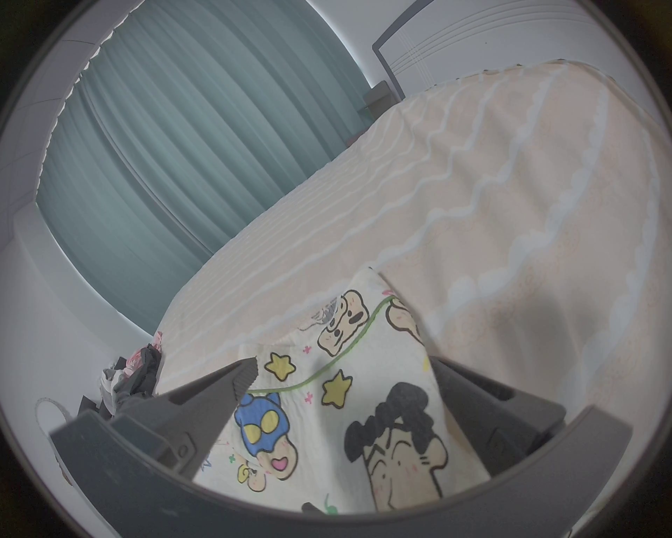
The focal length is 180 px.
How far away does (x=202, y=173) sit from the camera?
978 mm

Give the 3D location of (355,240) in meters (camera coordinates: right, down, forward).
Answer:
(0.023, -0.033, 0.208)

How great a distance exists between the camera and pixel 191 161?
0.910m

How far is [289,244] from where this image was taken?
327 mm

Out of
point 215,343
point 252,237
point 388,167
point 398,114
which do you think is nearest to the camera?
point 215,343

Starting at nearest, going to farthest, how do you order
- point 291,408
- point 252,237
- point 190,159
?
point 291,408
point 252,237
point 190,159

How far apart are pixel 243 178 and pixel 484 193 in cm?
134.0

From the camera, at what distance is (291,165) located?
3.660 ft

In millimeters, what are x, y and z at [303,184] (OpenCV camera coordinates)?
(-146, -389, 787)

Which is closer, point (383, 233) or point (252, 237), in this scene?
point (383, 233)

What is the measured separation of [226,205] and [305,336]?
4.469 ft

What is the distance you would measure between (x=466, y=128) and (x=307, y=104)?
120.6 cm

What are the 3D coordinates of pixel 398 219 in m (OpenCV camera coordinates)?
(0.068, -0.053, 0.186)

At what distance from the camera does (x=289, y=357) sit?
0.120 meters

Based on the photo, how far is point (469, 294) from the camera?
0.092 m

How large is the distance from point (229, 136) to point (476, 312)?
1423 mm

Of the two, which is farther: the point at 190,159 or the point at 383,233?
the point at 190,159

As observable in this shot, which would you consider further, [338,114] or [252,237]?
[338,114]

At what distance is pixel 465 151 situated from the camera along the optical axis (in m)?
0.167

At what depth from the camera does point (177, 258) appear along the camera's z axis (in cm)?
123.7

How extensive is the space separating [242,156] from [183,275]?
3.791 ft

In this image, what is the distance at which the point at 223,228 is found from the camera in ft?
4.014

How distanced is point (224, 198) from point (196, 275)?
1.853 feet
